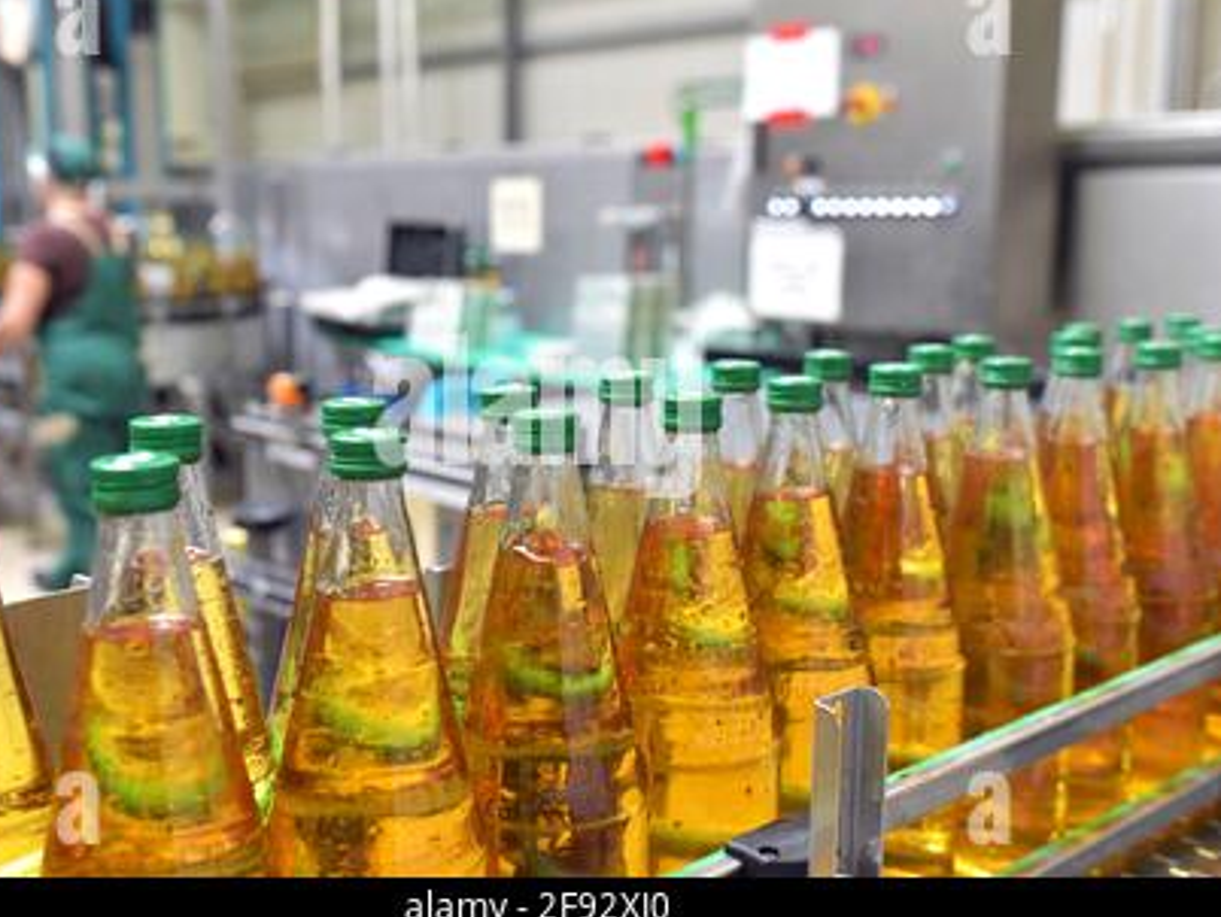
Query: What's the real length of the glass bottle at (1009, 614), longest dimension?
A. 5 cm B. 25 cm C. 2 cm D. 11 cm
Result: B. 25 cm
